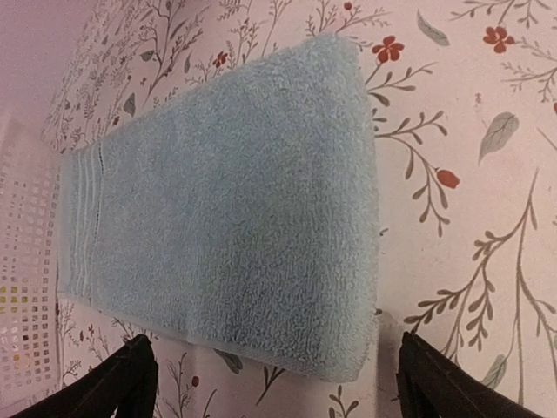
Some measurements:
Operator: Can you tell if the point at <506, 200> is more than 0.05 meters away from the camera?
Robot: Yes.
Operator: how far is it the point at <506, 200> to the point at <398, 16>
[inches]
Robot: Somewhere around 4.6 inches.
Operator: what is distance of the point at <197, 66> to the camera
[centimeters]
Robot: The camera is 21.4 centimeters from the point at <197, 66>.
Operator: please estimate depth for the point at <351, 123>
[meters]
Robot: It's roughly 0.121 meters from the lens.
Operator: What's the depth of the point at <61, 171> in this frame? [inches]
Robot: The depth is 10.6 inches.
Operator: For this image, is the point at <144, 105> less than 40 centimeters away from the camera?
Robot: Yes.
